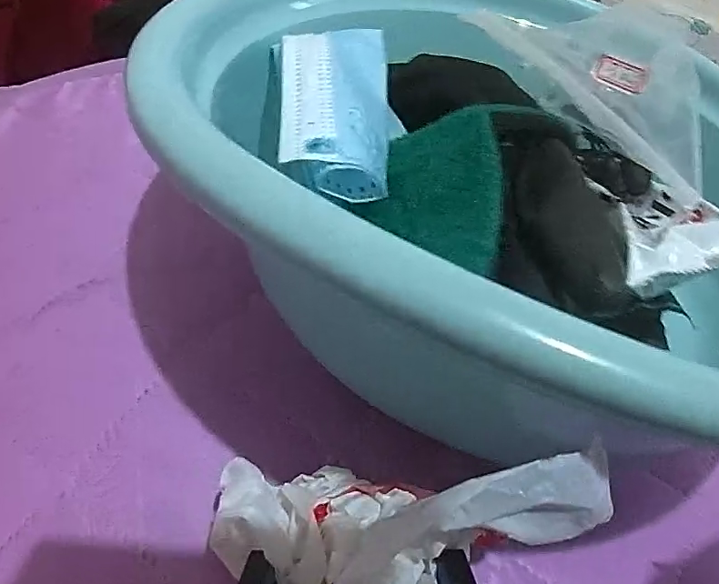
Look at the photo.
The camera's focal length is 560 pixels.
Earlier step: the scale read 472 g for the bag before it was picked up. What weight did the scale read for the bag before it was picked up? 472 g
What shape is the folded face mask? It is folded into a roughly rectangular shape.
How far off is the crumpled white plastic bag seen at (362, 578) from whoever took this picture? 3.6 inches
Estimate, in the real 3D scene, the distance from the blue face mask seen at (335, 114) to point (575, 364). 4.8 inches
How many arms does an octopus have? Eight
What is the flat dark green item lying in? A basin
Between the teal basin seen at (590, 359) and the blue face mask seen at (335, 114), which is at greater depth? the blue face mask
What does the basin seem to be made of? Plastic
